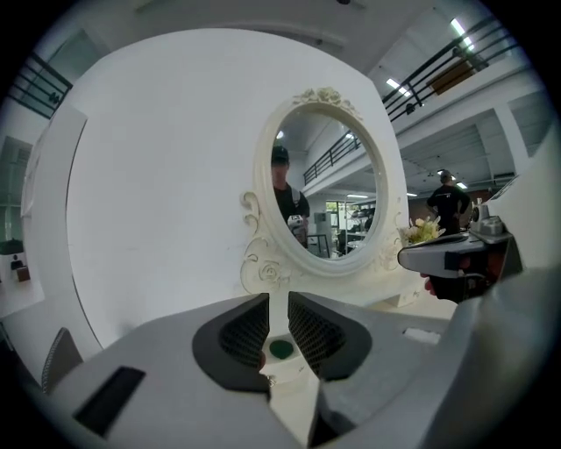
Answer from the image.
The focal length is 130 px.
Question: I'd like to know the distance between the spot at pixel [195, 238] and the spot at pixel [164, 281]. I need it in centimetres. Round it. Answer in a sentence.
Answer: From the spot at pixel [195, 238] to the spot at pixel [164, 281] it is 19 centimeters.

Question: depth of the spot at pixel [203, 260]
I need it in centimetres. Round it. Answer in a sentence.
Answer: The z-distance from the camera to the spot at pixel [203, 260] is 34 centimeters.

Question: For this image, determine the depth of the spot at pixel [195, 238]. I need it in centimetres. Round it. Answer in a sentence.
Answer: From the look of it, the spot at pixel [195, 238] is 34 centimeters from the camera.

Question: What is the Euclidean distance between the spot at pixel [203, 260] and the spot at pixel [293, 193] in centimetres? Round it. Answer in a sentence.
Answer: Measured in 3D, the distance from the spot at pixel [203, 260] to the spot at pixel [293, 193] is 33 centimeters.

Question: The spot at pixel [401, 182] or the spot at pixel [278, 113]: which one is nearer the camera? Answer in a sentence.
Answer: Of the spot at pixel [401, 182] and the spot at pixel [278, 113], the shallower in depth is the spot at pixel [278, 113].

